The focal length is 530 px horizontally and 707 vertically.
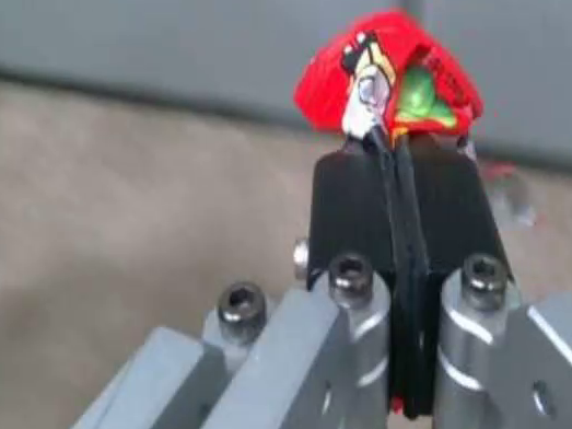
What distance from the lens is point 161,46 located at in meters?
0.590

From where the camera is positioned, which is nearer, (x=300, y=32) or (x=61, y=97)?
(x=300, y=32)

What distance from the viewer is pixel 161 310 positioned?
21.34 inches

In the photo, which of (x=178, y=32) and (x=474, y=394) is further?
(x=178, y=32)

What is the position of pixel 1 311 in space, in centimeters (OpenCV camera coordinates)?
(-27.9, 7.0, 56.1)

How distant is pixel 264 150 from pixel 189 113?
10.7cm

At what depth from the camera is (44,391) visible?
0.513 meters

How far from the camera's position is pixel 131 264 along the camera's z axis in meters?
0.572

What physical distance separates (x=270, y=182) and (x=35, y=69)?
31.9 centimetres

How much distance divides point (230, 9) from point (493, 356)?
48.5 centimetres

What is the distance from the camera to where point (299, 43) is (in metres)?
0.527

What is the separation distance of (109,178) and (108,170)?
0.012 m

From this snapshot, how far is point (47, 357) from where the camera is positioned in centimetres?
52.9

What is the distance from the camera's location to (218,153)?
24.95 inches

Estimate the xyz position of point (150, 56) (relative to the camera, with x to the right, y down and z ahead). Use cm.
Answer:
(-15.1, -13.4, 60.4)

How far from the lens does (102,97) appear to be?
2.269ft

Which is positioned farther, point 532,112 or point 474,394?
point 532,112
